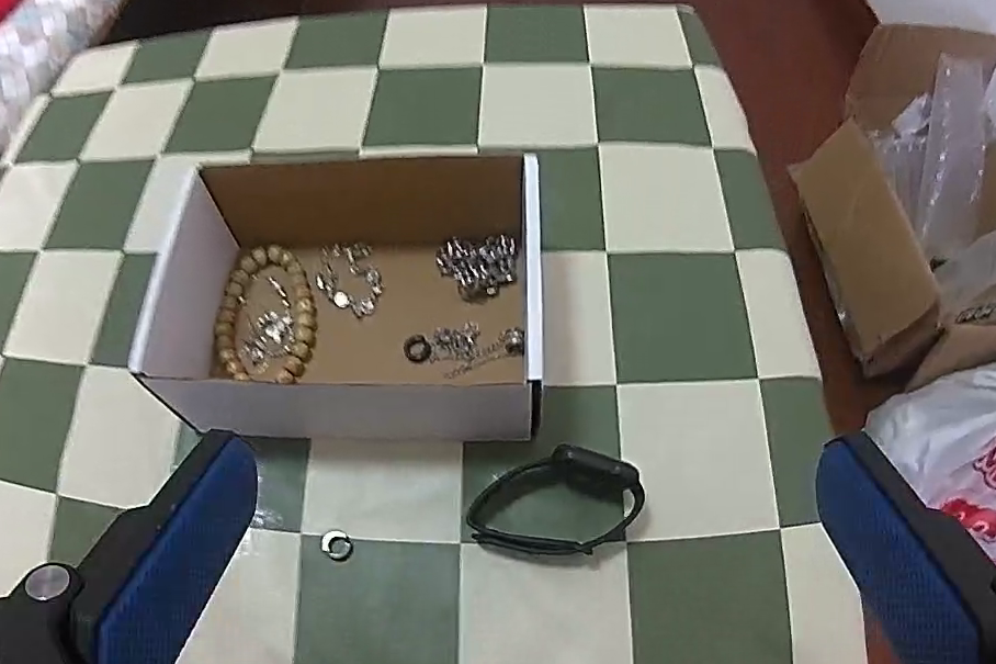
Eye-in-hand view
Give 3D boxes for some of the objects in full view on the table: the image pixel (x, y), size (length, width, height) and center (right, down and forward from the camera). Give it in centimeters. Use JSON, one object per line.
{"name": "black bracelet", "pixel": [576, 465], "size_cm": [7.4, 4.3, 3.2], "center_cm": [2.4, 7.7, 29.6]}

